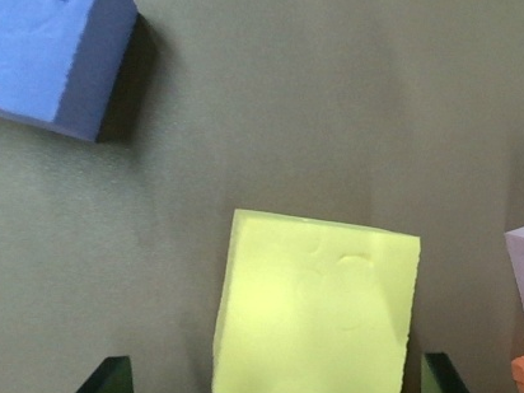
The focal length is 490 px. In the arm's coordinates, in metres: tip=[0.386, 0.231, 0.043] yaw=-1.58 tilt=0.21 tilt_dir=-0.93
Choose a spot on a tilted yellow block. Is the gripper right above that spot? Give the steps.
Tilted yellow block: pixel (316, 309)
Spot straight below the gripper: (278, 361)
Offset right in the image ~ 0.013 m
Offset up in the image ~ 0.018 m
Image right, in the arm's axes = (cos(yaw), sin(yaw)) = (cos(-1.58), sin(-1.58)) = (-0.009, -1.000)
Image up, in the arm's axes = (-sin(yaw), cos(yaw)) = (1.000, -0.009)
Move = offset right * image right + offset up * image up = 0.013 * (-0.009, -1.000) + 0.018 * (1.000, -0.009) = (0.018, -0.013) m
Target = tip + move = (0.386, 0.231) + (0.018, -0.013) = (0.404, 0.218) m
Length of the move = sqrt(0.018**2 + (-0.013)**2) = 0.022 m
Lined up (within 0.02 m)? 0.022 >= 0.02, so no
